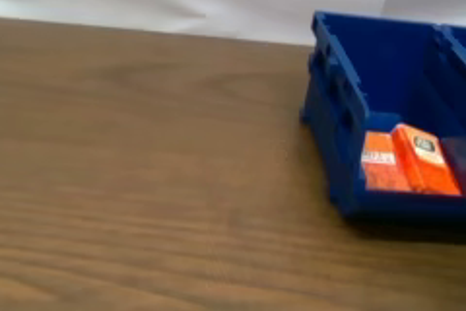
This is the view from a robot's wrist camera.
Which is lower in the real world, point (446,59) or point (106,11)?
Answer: point (106,11)
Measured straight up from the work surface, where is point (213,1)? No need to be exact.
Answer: 46 mm
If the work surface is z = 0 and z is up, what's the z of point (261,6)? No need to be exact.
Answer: 46 mm
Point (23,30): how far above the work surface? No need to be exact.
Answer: 0 mm
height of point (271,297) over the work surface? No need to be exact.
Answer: 0 mm
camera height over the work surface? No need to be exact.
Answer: 253 mm
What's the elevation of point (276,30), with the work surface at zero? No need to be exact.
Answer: 22 mm
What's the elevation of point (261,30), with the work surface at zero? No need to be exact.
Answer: 21 mm
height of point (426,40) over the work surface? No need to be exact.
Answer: 80 mm
